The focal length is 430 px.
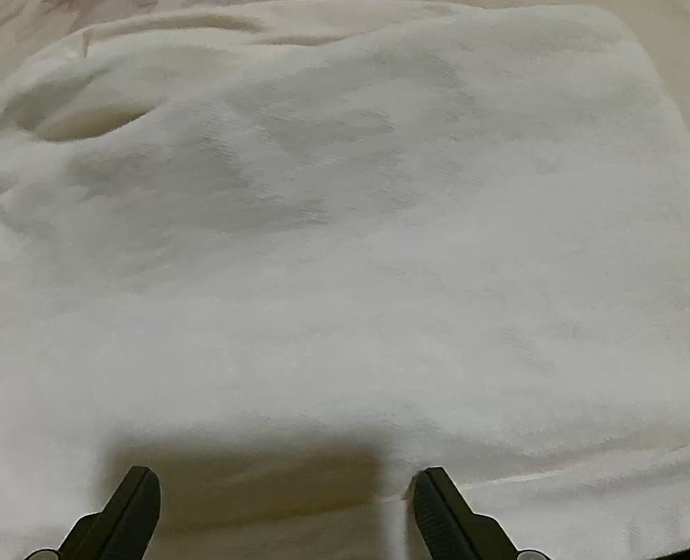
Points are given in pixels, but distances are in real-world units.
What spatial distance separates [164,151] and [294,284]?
7.0 cm

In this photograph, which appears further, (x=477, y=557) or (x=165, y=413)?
(x=165, y=413)

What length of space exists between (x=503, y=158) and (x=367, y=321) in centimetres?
7.5

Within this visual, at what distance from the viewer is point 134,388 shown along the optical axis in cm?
12.5

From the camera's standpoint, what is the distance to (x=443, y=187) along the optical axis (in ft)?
0.450

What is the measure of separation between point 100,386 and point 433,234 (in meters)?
0.121

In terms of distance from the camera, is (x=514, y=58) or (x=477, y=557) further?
(x=514, y=58)

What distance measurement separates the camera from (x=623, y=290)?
128 millimetres

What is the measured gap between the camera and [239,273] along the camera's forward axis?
5.29 inches

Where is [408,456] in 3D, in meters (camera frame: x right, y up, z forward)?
(0.019, -0.050, 0.116)

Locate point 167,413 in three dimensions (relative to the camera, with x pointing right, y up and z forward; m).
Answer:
(-0.055, -0.041, 0.121)

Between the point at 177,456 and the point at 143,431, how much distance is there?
0.048 feet

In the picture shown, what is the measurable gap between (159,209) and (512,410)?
13.2cm

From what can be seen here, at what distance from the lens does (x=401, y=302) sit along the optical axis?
0.421 ft

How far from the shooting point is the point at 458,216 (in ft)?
0.441

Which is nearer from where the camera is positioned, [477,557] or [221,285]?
[477,557]

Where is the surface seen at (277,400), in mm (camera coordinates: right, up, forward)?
(-20, -35, 120)

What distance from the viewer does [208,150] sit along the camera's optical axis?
0.467 ft

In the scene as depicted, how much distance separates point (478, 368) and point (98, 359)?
0.125 m

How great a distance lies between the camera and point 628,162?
0.140 metres

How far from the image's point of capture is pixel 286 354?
125 mm
